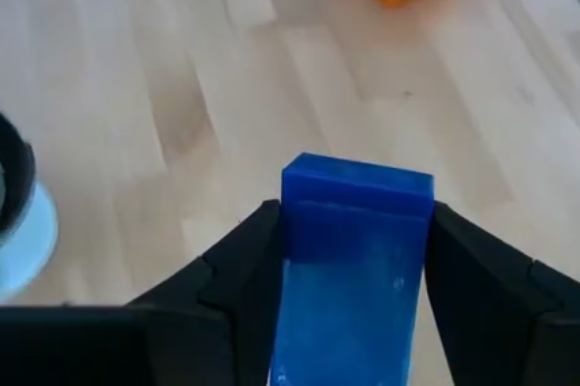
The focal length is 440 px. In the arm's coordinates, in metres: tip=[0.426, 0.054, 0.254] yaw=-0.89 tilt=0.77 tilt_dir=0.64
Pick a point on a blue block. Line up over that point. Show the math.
Blue block: at (355, 203)
Going straight down, the gripper lands at: (350, 221)
Offset right in the picture ≈ -0.001 m
Offset up in the picture ≈ 0.001 m
Picture right, in the arm's axes = (cos(yaw), sin(yaw)) = (cos(-0.89), sin(-0.89)) = (0.629, -0.777)
Picture up, in the arm's axes = (-sin(yaw), cos(yaw)) = (0.777, 0.629)
Move = offset right × picture right + offset up × picture up = -0.001 × (0.629, -0.777) + 0.001 × (0.777, 0.629) = (0.000, 0.001) m
Goal = tip + move = (0.426, 0.054) + (0.000, 0.001) = (0.426, 0.055) m
Length of the move = √(0.000² + 0.001²) = 0.001 m
Lined up before the move (within 0.02 m)? 0.001 < 0.02, so yes
